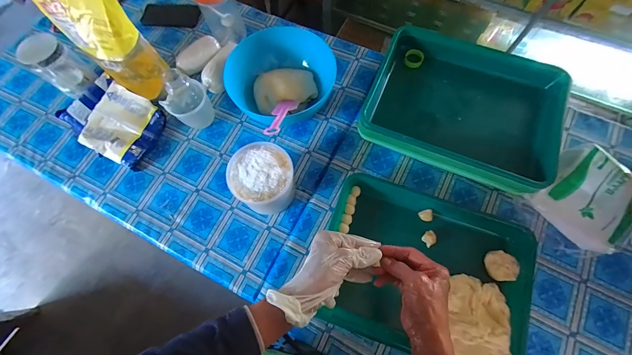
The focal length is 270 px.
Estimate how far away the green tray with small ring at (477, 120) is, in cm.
56.7
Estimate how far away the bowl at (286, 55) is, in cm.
65.0
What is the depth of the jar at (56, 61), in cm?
67.9
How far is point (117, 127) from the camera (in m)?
0.62
